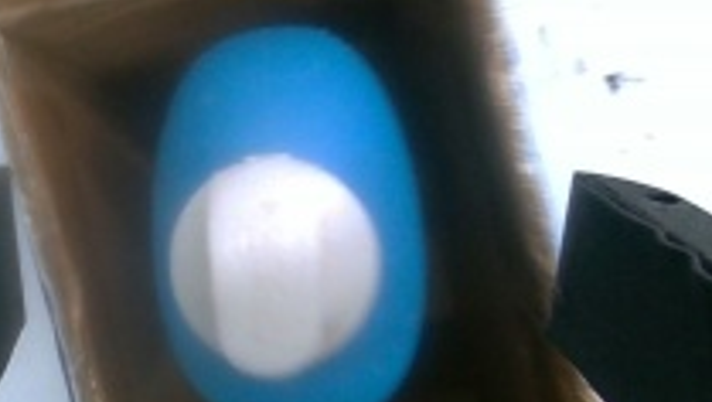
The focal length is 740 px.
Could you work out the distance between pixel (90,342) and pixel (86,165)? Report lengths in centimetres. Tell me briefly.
Roughly 4.8 cm in a straight line.
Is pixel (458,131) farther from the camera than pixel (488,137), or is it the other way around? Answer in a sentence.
It's pixel (458,131).
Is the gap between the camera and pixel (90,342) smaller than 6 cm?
no
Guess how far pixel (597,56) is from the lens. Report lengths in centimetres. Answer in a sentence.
I'd estimate 30.9 cm.
